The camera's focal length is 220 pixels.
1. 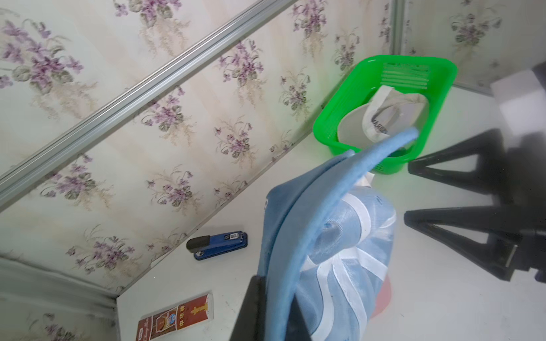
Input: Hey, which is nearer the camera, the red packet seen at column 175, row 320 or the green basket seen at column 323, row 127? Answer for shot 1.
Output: red packet
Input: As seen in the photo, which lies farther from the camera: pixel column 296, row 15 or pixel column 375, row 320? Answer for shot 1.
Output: pixel column 296, row 15
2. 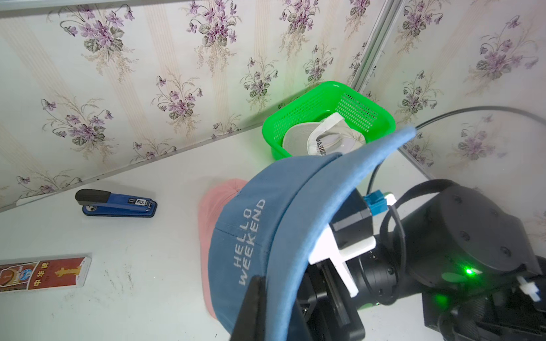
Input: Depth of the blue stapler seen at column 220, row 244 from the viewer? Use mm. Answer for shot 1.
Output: 578
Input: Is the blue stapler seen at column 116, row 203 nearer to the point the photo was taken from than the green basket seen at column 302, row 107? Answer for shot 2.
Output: Yep
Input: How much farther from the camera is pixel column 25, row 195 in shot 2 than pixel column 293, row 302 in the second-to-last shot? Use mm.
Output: 453
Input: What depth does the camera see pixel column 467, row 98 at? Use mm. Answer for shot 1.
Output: 628
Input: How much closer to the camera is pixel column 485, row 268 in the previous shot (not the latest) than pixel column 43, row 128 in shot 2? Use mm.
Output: 269
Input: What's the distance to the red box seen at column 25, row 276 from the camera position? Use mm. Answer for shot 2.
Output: 427
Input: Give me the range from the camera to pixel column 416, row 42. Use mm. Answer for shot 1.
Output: 765
